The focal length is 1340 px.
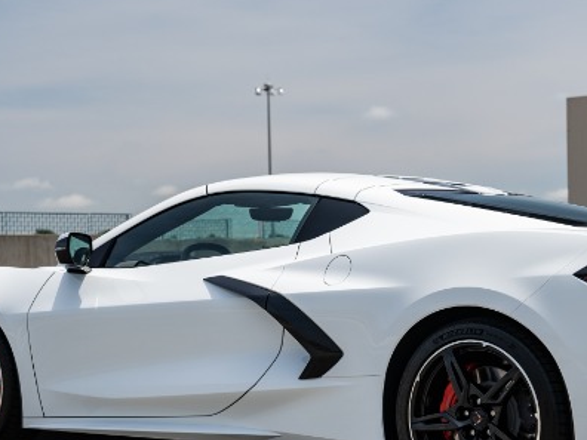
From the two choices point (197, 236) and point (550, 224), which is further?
point (197, 236)

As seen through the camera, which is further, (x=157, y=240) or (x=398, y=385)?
(x=157, y=240)

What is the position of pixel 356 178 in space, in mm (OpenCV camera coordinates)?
(283, -186, 6042)

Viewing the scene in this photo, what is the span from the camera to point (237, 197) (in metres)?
6.26

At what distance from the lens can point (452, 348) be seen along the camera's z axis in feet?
16.6

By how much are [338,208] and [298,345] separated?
637 mm

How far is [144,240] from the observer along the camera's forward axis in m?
6.50

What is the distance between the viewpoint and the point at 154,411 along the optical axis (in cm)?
613

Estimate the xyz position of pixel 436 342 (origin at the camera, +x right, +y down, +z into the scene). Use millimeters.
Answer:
(546, 470, 5104)

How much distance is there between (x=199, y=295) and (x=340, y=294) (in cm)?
77

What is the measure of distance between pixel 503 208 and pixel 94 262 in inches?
84.9

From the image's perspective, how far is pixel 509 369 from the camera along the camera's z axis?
16.3 ft

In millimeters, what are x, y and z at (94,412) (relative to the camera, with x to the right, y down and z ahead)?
(-937, 908, 6377)

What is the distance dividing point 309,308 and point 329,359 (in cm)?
24

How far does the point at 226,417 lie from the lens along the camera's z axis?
5.86 meters

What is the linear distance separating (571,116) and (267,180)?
36.9 meters

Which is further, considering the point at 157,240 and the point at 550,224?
the point at 157,240

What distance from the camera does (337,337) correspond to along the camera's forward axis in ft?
18.0

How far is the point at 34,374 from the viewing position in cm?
660

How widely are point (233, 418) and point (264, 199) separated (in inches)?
39.7

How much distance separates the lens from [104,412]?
634 centimetres
